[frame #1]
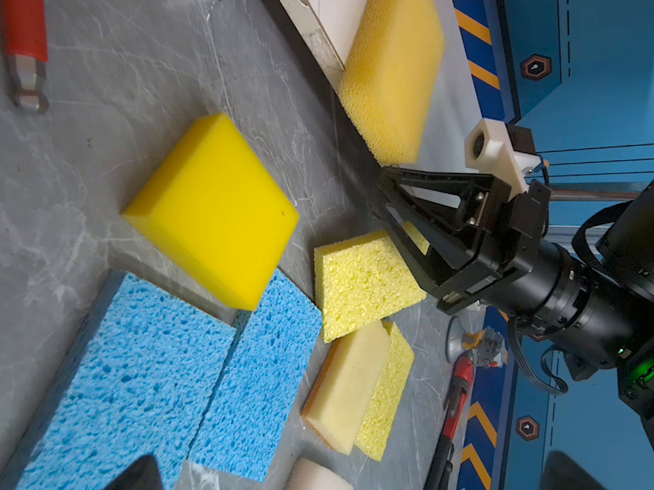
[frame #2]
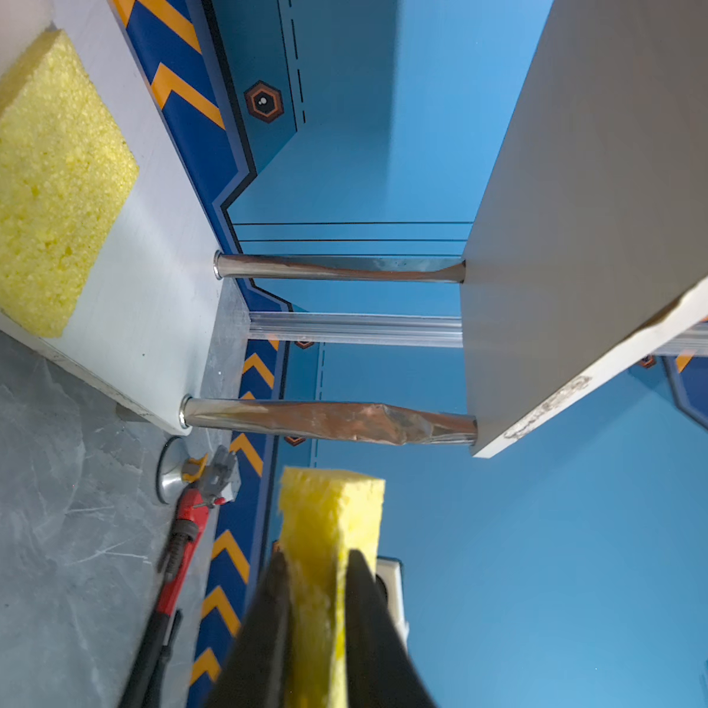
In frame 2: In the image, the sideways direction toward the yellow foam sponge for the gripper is left.
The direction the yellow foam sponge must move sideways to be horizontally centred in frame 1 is right.
